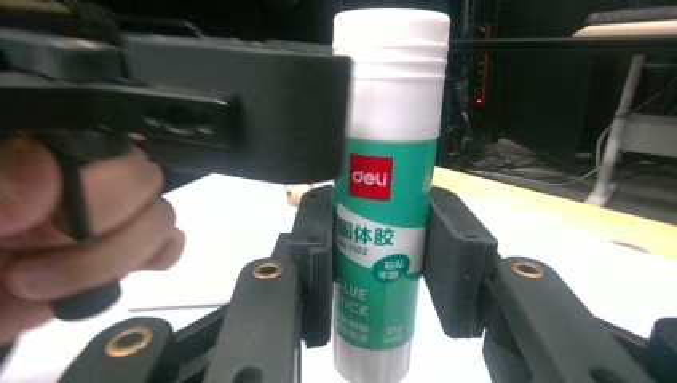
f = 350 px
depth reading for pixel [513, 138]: 1.96 m
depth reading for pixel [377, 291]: 0.08 m
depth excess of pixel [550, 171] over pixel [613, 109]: 0.27 m
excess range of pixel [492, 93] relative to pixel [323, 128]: 1.94 m
